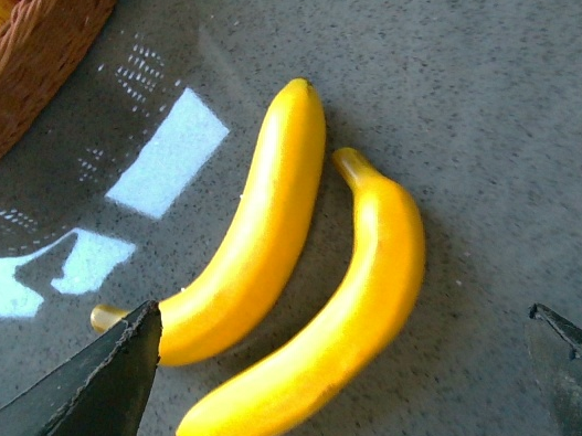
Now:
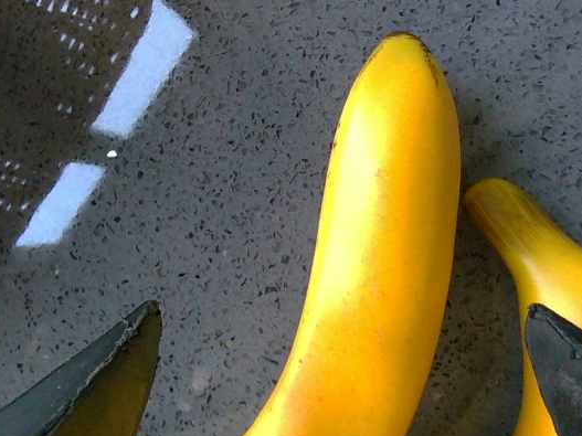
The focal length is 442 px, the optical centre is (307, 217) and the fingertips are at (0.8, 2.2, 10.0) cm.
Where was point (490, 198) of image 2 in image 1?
[343, 155]
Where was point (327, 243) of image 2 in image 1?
[252, 184]
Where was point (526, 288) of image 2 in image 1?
[353, 195]
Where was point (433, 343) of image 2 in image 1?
[305, 227]
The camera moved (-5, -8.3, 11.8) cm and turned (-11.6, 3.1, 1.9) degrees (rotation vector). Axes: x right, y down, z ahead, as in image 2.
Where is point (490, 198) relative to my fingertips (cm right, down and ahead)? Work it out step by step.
In image 1: (343, 155)
Lens distortion: small
Corrected for the turn = (343, 155) rotated by (11.6, -3.1, -1.9) degrees = (316, 59)
Shift in x = 316 - 490 = -174 px
Pixels from centre = 316 - 307 = 9 px
Depth = (focal length * move right - pixels from centre * move ahead) / shift = (442 * (-5) - 9 * 11.8) / (-174) = (-2210 - 106.2) / (-174) = -2316.2 / (-174) = 13.3 cm
Right of the camera = (x - centre x) * depth / focal length = (490 - 307) * 13.3 / 442 = 5.5 cm
Down from the camera = (y - centre y) * depth / focal length = (198 - 217) * 13.3 / 442 = -0.6 cm
Offset = (right, down, depth) - fingertips = (5.5, -0.6, 13.3) - (0.8, 2.2, 10.0) = (4.7, -2.8, 3.3) cm
Between the fingers? no
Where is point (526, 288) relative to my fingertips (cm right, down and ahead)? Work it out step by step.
In image 1: (353, 195)
Lens distortion: small
Corrected for the turn = (353, 195) rotated by (11.6, -3.1, -1.9) degrees = (328, 102)
Shift in x = 328 - 526 = -198 px
Pixels from centre = 328 - 307 = 21 px
Depth = (focal length * move right - pixels from centre * move ahead) / shift = (442 * (-5) - 21 * 11.8) / (-198) = (-2210 - 247.8) / (-198) = -2457.8 / (-198) = 12.4 cm
Right of the camera = (x - centre x) * depth / focal length = (526 - 307) * 12.4 / 442 = 6.1 cm
Down from the camera = (y - centre y) * depth / focal length = (288 - 217) * 12.4 / 442 = 2.0 cm
Offset = (right, down, depth) - fingertips = (6.1, 2.0, 12.4) - (0.8, 2.2, 10.0) = (5.3, -0.2, 2.4) cm
Between the fingers? no
